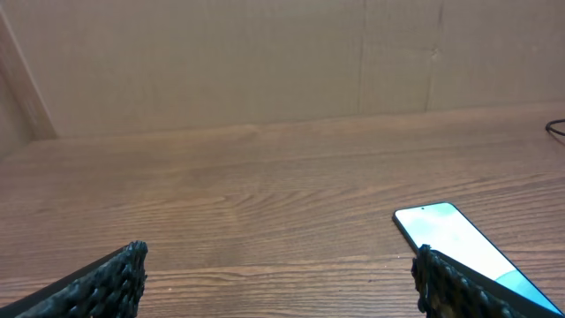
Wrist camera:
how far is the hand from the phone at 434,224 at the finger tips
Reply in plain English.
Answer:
Right now, the phone at 434,224 is 28.7 centimeters from the gripper tips.
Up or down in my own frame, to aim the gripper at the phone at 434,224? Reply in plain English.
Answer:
To aim directly at the phone at 434,224, the end effector must shift, in its own frame, down.
